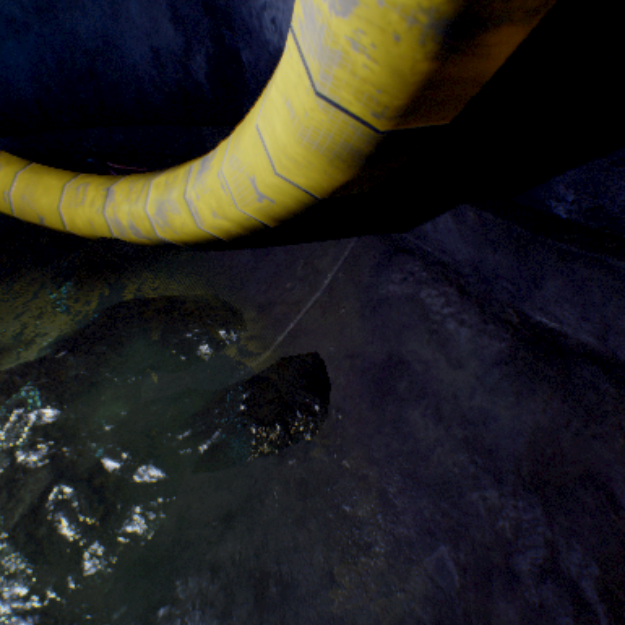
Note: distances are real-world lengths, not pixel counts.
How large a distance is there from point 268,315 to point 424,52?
57.8 inches

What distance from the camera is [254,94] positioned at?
3136 millimetres

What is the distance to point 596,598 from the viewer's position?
0.97 meters

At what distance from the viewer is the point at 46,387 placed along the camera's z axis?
1956 millimetres

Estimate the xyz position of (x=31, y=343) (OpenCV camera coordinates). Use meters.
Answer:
(-1.33, 0.14, 2.42)

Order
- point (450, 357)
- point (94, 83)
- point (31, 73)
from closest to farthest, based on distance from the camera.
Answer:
point (450, 357), point (94, 83), point (31, 73)

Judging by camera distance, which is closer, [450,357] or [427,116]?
[427,116]

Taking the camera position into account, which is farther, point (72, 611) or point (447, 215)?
point (447, 215)

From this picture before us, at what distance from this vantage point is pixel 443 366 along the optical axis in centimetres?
143

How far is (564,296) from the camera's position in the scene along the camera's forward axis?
4.15 feet

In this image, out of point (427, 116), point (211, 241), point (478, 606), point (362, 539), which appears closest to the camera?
point (427, 116)

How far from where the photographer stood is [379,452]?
1394 mm

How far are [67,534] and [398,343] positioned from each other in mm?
1072

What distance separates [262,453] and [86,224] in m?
2.16

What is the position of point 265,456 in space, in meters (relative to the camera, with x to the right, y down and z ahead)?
(-0.14, 0.42, 1.56)

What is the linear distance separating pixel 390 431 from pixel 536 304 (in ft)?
1.64

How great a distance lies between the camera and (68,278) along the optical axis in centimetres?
290

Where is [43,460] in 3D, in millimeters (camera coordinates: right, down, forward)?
(-855, 464, 1648)

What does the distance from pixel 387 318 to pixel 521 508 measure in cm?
71

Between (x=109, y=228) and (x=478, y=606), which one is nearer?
(x=478, y=606)

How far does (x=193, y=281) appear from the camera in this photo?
2660 millimetres

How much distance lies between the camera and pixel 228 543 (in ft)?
4.52

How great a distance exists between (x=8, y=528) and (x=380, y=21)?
158cm
